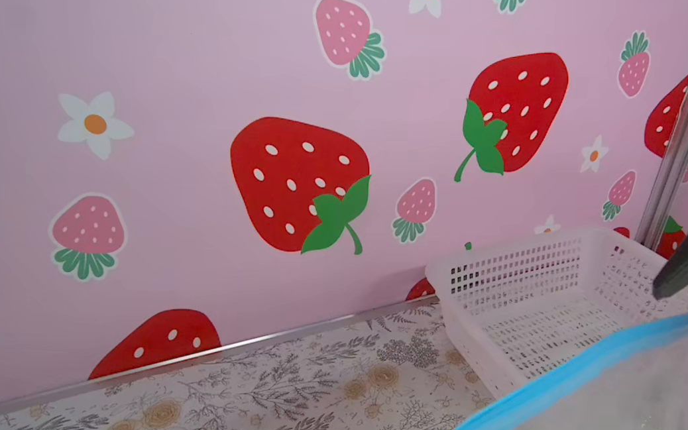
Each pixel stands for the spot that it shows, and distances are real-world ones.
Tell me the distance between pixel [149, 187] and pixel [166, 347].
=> 21.1 centimetres
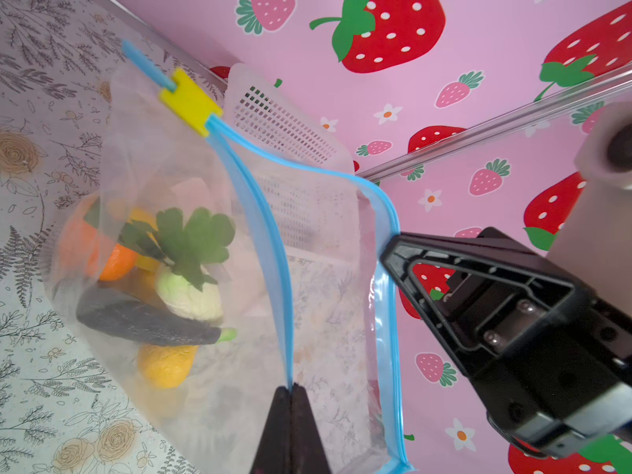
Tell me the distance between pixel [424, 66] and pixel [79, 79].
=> 57.8 centimetres
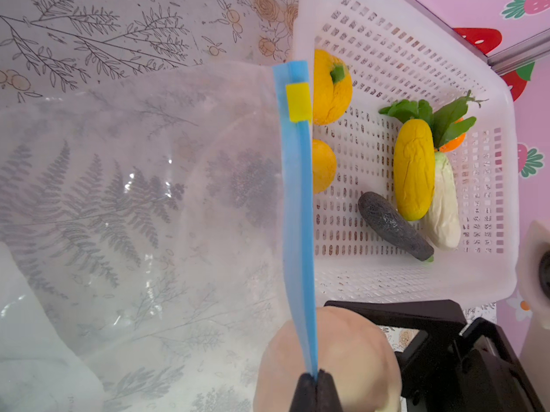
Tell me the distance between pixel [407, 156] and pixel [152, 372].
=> 33.9 centimetres
